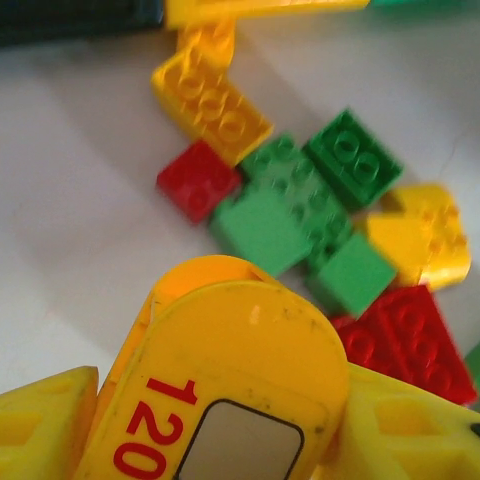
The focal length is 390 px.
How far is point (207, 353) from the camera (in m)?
0.07
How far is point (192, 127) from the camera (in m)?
0.21
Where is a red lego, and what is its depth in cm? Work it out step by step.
Pixel: (198, 180)
Opposite edges: (174, 203), (220, 159)
Size in pixels = √((220 - 174)² + (203 - 159)²) = 64 px
True size ≈ 3.2 cm
Distance = focal length × true size / size in pixels = 390 × 3.2 / 64 = 19.5 cm
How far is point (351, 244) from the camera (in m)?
0.19
